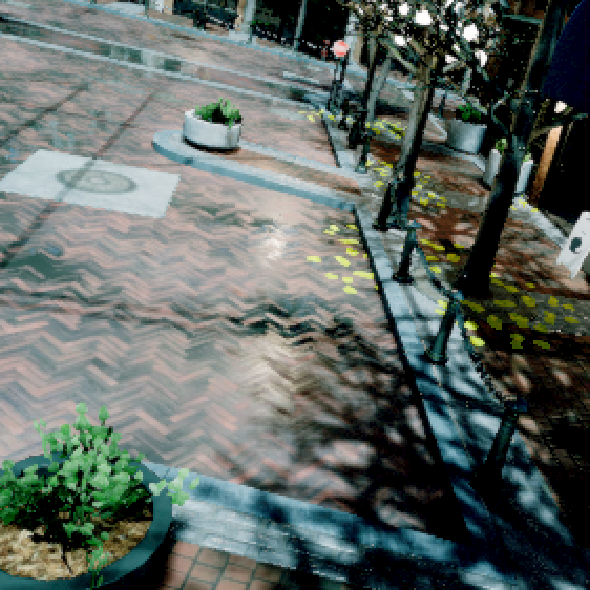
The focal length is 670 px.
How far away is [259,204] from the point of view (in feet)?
36.6

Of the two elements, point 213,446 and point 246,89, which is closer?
point 213,446

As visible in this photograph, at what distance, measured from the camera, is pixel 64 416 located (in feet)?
18.9

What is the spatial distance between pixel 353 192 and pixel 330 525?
334 inches

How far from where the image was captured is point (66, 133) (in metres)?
12.5

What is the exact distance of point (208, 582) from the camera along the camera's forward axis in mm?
4369

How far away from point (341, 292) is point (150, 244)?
244 centimetres

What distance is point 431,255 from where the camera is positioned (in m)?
10.2

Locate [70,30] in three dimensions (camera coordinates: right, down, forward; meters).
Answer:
(-6.81, -8.46, 22.71)

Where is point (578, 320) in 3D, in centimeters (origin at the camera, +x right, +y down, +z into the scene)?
(402, 36, 894)

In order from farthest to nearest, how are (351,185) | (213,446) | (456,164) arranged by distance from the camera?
1. (456,164)
2. (351,185)
3. (213,446)

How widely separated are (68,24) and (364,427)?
71.7 feet

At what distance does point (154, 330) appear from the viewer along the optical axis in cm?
711

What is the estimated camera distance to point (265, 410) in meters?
6.20

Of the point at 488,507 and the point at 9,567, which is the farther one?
the point at 488,507

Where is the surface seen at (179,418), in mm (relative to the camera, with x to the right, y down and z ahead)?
(-865, 986, 5922)

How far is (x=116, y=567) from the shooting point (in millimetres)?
3686

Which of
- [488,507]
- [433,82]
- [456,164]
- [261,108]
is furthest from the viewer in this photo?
[261,108]

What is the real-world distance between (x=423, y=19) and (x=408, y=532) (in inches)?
297

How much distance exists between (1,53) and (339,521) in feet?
52.4

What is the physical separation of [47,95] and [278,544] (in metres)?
12.4

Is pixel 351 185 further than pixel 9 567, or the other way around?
pixel 351 185

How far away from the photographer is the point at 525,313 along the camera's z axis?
877 centimetres
